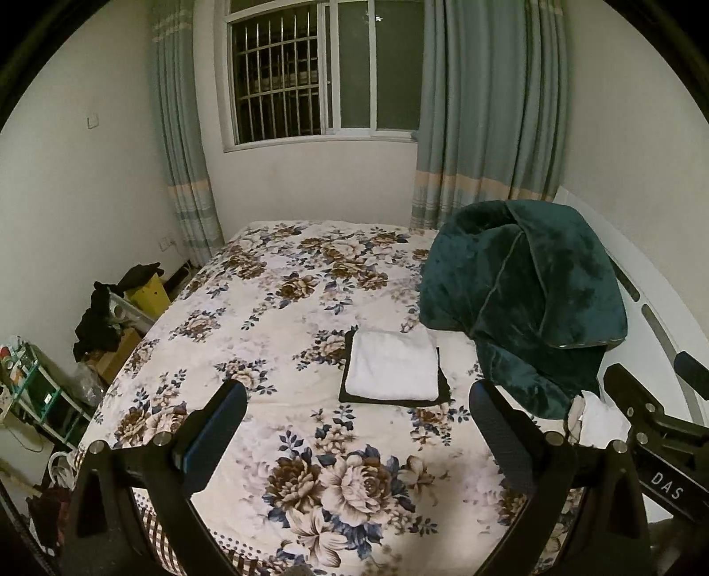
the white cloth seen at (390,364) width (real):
25.5 cm
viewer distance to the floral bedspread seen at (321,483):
49.8 cm
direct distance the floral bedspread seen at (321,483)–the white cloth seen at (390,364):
37.6 cm
